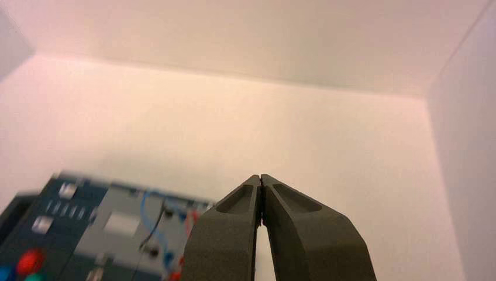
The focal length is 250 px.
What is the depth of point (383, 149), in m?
0.51
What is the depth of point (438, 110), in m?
0.52
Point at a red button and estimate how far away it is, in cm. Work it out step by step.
Location: (31, 260)
Opposite edges: (20, 257), (40, 267)
Size in the image = √((40 − 20)² + (267 − 257)²) = 22 px
True size ≈ 3.1 cm
Distance from the camera = focal length × true size ÷ size in the image = 250 × 3.1 ÷ 22 = 35.2 cm
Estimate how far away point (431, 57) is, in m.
0.51
